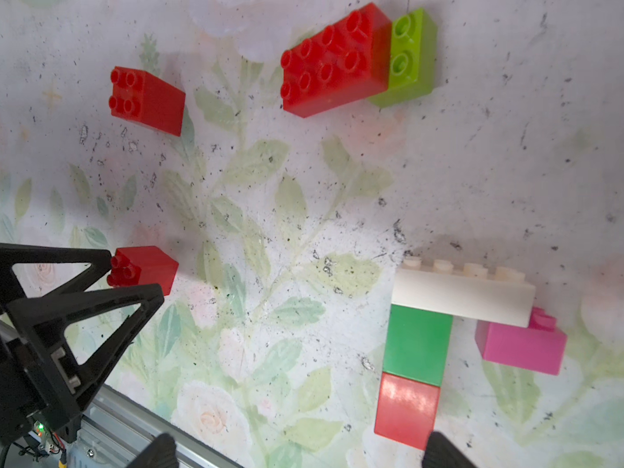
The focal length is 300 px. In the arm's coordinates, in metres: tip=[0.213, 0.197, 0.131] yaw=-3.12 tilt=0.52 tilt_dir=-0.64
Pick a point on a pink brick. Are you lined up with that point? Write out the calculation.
Pink brick: pixel (530, 348)
Going straight down, the gripper lands at: (374, 329)
Offset right in the image ≈ 0.079 m
Offset up in the image ≈ 0.011 m (measured parallel to the ground, though from here the point appears below the landing spot)
Image right, in the arm's axes = (cos(yaw), sin(yaw)) = (cos(-3.12), sin(-3.12)) = (-1.000, -0.022)
Image up, in the arm's axes = (-sin(yaw), cos(yaw)) = (0.022, -1.000)
Move = offset right × image right + offset up × image up = 0.079 × (-1.000, -0.022) + 0.011 × (0.022, -1.000) = (-0.079, -0.013) m
Goal = tip + move = (0.213, 0.197) + (-0.079, -0.013) = (0.134, 0.184) m
Length of the move = √((-0.079)² + (-0.013)²) = 0.080 m
Lined up (within 0.02 m)? 0.080 ≥ 0.02, so no
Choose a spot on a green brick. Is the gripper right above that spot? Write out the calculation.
Green brick: pixel (418, 329)
Going straight down, the gripper lands at: (374, 329)
Offset right in the image ≈ 0.029 m
Offset up in the image ≈ 0.013 m
Image right, in the arm's axes = (cos(yaw), sin(yaw)) = (cos(-3.12), sin(-3.12)) = (-1.000, -0.022)
Image up, in the arm's axes = (-sin(yaw), cos(yaw)) = (0.022, -1.000)
Move = offset right × image right + offset up × image up = 0.029 × (-1.000, -0.022) + 0.013 × (0.022, -1.000) = (-0.029, -0.014) m
Goal = tip + move = (0.213, 0.197) + (-0.029, -0.014) = (0.184, 0.183) m
Length of the move = √((-0.029)² + (-0.014)²) = 0.032 m
Lined up (within 0.02 m)? 0.032 ≥ 0.02, so no
